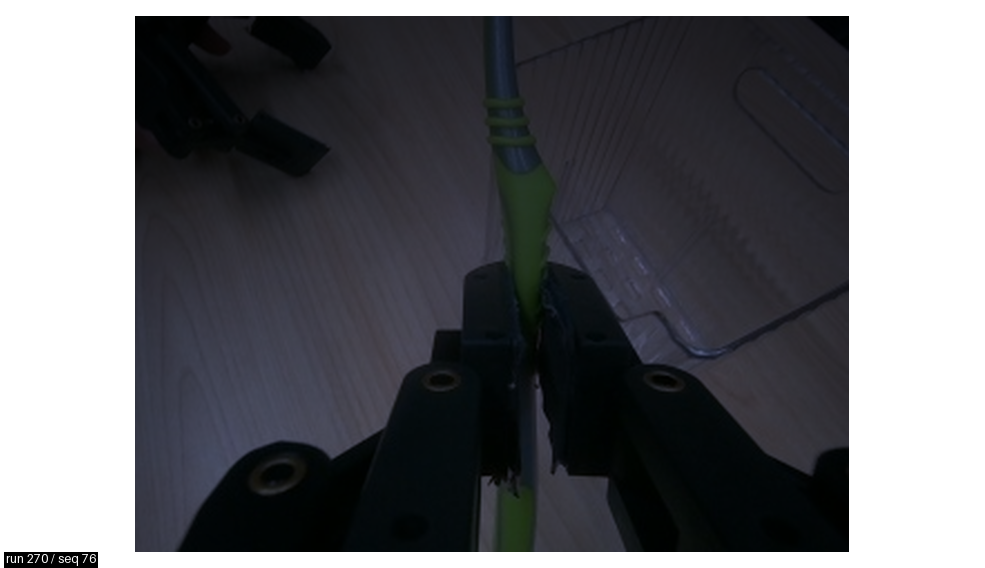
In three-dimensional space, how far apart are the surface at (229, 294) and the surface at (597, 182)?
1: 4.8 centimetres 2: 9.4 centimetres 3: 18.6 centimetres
3
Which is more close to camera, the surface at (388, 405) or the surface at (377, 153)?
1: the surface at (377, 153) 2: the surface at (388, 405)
2
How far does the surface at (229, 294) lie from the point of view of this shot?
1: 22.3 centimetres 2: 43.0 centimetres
1
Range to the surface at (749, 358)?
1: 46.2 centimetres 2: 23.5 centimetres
2
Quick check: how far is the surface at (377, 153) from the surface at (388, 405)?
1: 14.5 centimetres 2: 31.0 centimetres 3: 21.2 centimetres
1
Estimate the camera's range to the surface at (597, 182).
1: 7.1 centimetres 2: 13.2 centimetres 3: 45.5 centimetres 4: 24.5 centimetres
4
